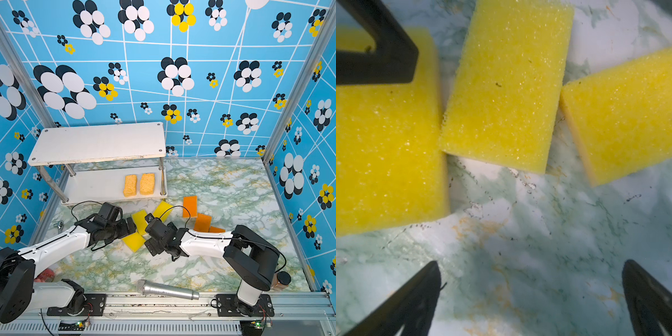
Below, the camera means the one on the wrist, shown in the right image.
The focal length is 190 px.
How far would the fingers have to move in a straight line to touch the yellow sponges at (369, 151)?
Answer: 11.0 cm.
